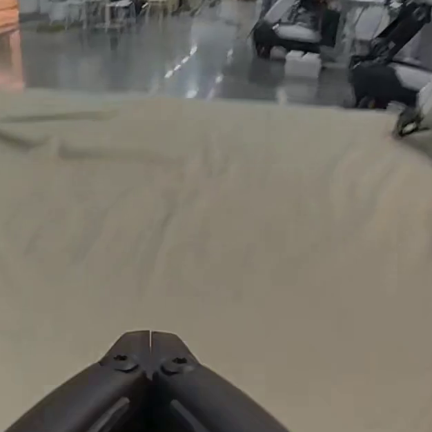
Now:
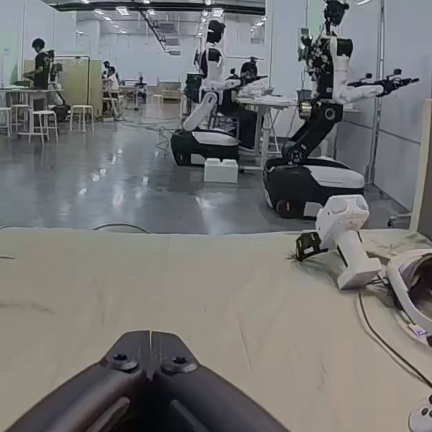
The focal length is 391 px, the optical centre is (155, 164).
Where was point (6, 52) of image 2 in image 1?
out of view
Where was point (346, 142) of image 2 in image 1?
[431, 48]
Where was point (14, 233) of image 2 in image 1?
[108, 97]
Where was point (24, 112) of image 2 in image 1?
[99, 6]
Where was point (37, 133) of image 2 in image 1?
[113, 26]
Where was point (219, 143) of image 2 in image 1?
[301, 38]
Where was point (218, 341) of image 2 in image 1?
[330, 196]
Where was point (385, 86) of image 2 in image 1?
out of view
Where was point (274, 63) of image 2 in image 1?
out of view
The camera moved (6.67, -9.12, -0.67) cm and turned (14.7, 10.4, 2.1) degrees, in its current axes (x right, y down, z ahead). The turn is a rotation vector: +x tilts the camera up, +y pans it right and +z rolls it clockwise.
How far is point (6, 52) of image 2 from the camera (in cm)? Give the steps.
Match in image 1: out of view, so can't triangulate
Estimated depth: about 683.2 cm
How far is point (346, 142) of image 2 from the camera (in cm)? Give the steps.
Match in image 1: (431, 48)
Lens distortion: too large to triangulate
Estimated depth: about 388.1 cm
